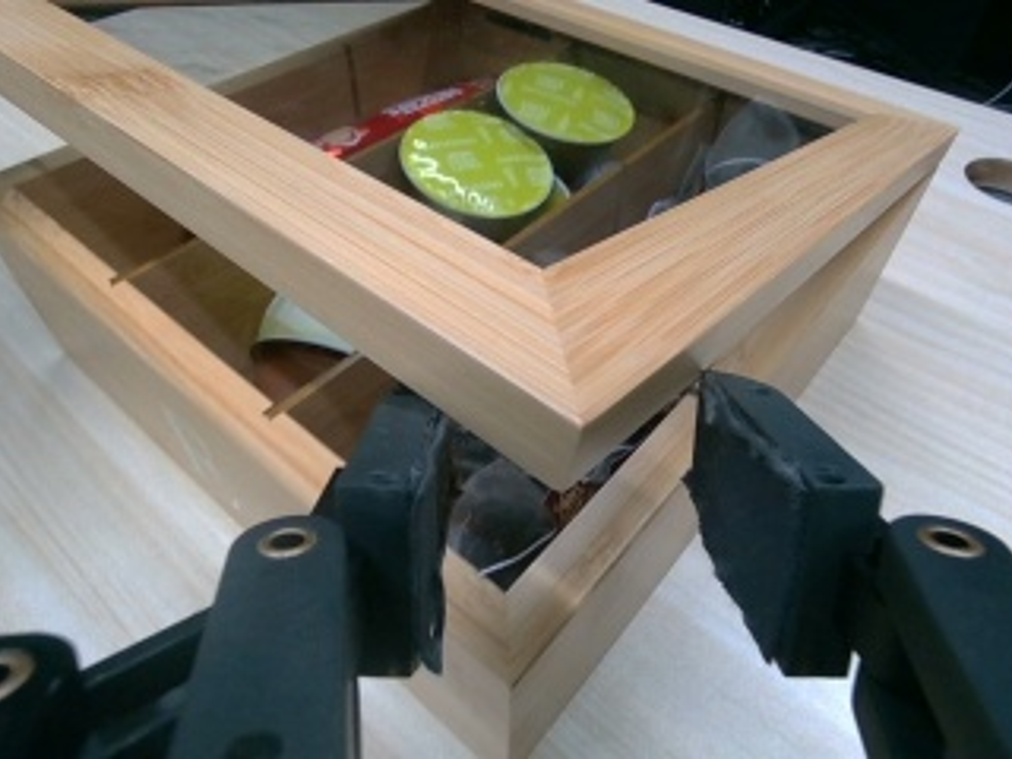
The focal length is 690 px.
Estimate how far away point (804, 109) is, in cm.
24.1
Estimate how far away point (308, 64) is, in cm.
27.5
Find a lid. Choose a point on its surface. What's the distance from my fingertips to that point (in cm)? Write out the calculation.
Where the fingertips would meet: pixel (568, 419), depth ≈ 11.2 cm
Lid: pixel (555, 96), depth ≈ 25.8 cm
Forward = object depth - fingertip depth = 25.8 - 11.2 = 14.6 cm
Right of the fingertips ≈ 0.7 cm
Down from the fingertips ≈ -11.3 cm
Straight-line distance = √(forward² + right² + down²) = √(14.6² + 0.7² + (-11.3)²) = 18.5 cm
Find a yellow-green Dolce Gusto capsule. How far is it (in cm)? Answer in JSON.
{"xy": [475, 166], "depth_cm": 23.3}
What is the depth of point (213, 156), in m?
0.121
